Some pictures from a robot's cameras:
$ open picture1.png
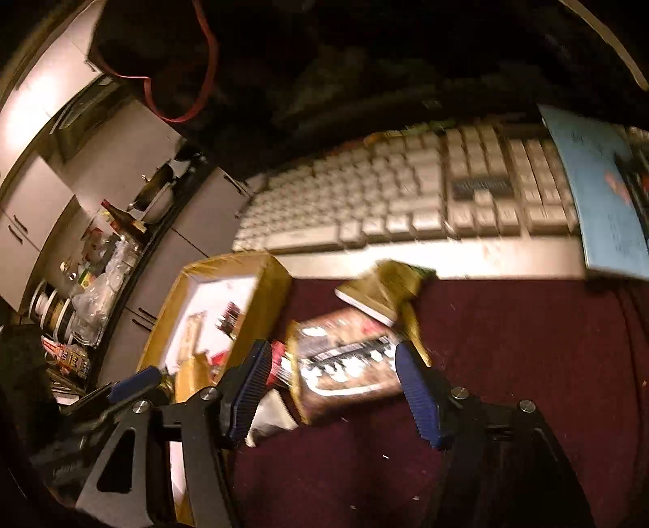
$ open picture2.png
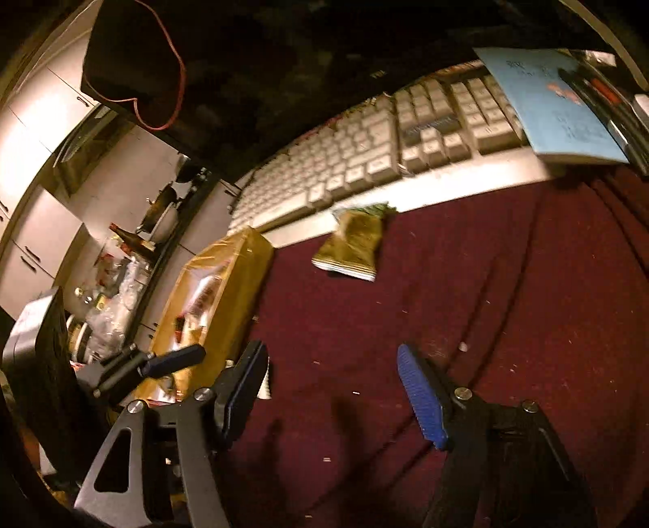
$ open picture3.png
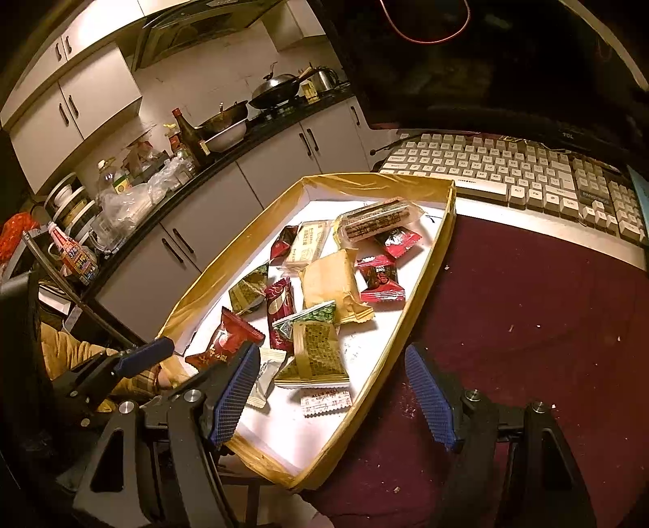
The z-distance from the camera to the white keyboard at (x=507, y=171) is 23.2 cm.
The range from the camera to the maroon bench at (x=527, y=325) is 14.8 cm.
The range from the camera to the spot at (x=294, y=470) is 13.4 cm.
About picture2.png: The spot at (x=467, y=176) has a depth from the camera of 15.3 cm.
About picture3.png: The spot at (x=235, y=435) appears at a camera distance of 14.2 cm.
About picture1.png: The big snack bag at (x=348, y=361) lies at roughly 15.7 cm from the camera.
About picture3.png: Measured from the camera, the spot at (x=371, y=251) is 25.3 cm away.
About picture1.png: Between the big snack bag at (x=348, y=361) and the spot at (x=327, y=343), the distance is 2.1 cm.
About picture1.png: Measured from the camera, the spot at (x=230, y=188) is 105.6 cm away.
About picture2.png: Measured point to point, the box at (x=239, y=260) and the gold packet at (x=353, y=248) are 12.7 cm apart.
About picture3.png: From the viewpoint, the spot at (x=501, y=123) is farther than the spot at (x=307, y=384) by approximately 9.2 cm.
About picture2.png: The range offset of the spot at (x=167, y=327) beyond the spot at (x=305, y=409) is 20.4 cm.
